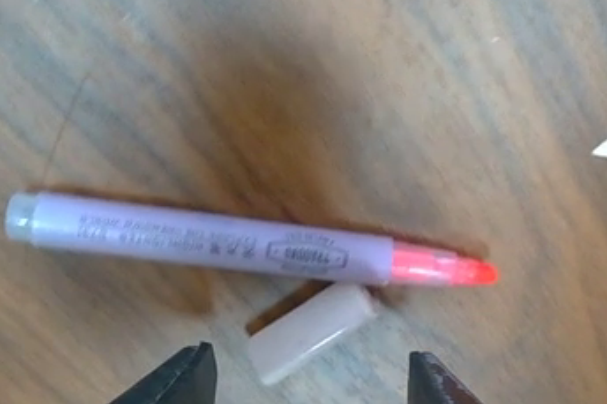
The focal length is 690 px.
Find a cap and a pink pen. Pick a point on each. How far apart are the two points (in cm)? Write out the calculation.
Cap: pixel (283, 346), depth ~ 16.3 cm
Pink pen: pixel (50, 221), depth ~ 13.9 cm
Gap in the image plane ~ 5.4 cm
Depth gap = 16.3 - 13.9 = 2.4 cm
Total distance = sqrt(gap in the image plane**2 + depth gap**2) = sqrt(5.4**2 + 2.4**2) = 5.9 cm
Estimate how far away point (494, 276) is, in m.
0.158
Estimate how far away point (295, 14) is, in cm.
13.7
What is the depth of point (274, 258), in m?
0.147
